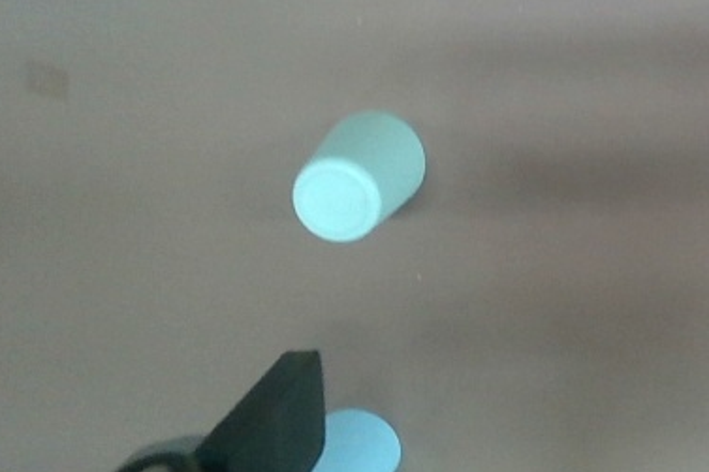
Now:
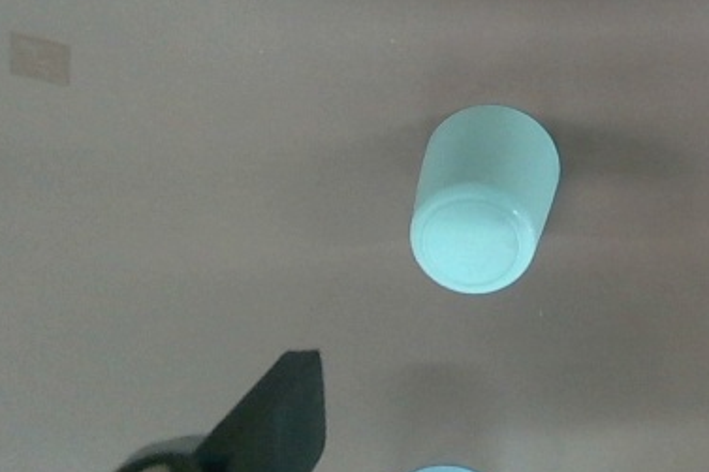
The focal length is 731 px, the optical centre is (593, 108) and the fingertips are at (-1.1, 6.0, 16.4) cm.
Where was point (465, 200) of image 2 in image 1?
[330, 169]
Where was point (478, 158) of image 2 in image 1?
[349, 143]
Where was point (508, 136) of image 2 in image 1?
[377, 129]
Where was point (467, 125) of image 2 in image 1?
[349, 123]
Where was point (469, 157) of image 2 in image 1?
[342, 142]
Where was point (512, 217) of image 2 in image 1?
[364, 181]
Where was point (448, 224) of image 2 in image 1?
[317, 187]
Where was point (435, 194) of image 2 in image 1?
[309, 166]
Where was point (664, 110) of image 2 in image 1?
[501, 112]
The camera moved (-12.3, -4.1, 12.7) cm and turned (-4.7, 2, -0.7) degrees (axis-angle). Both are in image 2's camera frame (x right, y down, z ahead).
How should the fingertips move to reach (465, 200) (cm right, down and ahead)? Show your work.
Match in image 1: (330, 169)
Lens distortion: small
With the camera's turn undone = (330, 169) rotated by (4.7, -2, 0.7) degrees = (301, 106)
Disparity in x = 301 - 465 = -164 px
Pixels from centre = 301 - 593 = -292 px
Depth = (focal length * move right - pixels from centre * move ahead) / disparity = (731 * (-12.3) - (-292) * 12.7) / (-164) = (-8991.3 - (-3708.4)) / (-164) = -5282.9 / (-164) = 32.2 cm
Right of the camera = (x - centre x) * depth / focal length = (465 - 593) * 32.2 / 731 = -5.6 cm
Down from the camera = (y - centre y) * depth / focal length = (200 - 108) * 32.2 / 731 = 4.1 cm
Offset = (right, down, depth) - fingertips = (-5.6, 4.1, 32.2) - (-1.1, 6.0, 16.4) = (-4.5, -1.9, 15.8) cm
Between the fingers? no
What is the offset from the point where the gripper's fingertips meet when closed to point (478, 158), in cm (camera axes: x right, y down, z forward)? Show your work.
Match in image 1: (349, 143)
Lens distortion: small
With the camera's turn undone = (349, 143) rotated by (4.7, -2, 0.7) degrees = (320, 80)
Disparity in x = 320 - 478 = -158 px
Pixels from centre = 320 - 593 = -273 px
Depth = (focal length * move right - pixels from centre * move ahead) / disparity = (731 * (-12.3) - (-273) * 12.7) / (-158) = (-8991.3 - (-3467.1)) / (-158) = -5524.2 / (-158) = 35.0 cm
Right of the camera = (x - centre x) * depth / focal length = (478 - 593) * 35.0 / 731 = -5.5 cm
Down from the camera = (y - centre y) * depth / focal length = (158 - 108) * 35.0 / 731 = 2.4 cm
Offset = (right, down, depth) - fingertips = (-5.5, 2.4, 35.0) - (-1.1, 6.0, 16.4) = (-4.4, -3.6, 18.6) cm
Between the fingers? no
